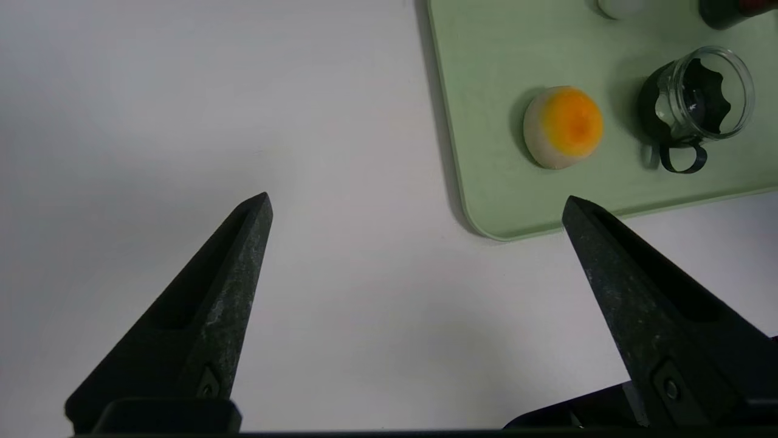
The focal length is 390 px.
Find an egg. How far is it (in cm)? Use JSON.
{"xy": [563, 117], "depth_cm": 29.9}
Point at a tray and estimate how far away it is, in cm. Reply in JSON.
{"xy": [517, 47], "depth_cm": 32.9}
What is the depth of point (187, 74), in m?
0.274
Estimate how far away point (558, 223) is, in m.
0.328
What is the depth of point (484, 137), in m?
0.318
